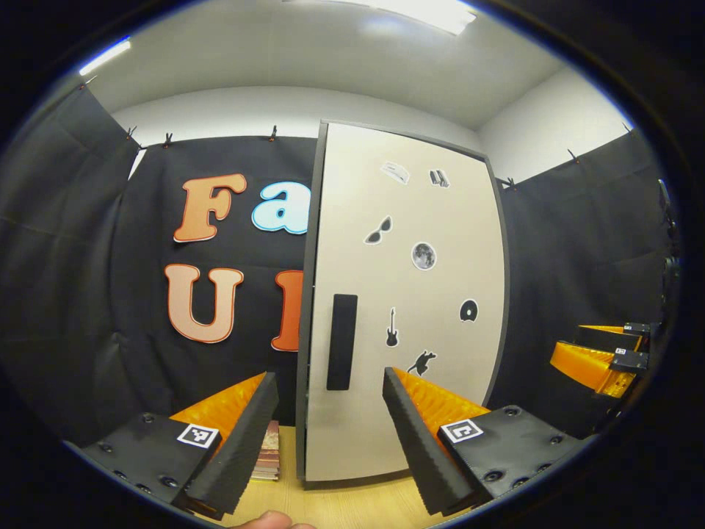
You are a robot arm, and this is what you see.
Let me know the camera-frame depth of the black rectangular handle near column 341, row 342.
29.4 centimeters
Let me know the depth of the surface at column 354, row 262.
33.6 centimeters
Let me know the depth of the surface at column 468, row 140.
170.0 centimeters
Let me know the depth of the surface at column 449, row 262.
36.8 centimeters
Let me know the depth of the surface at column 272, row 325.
69.8 centimeters
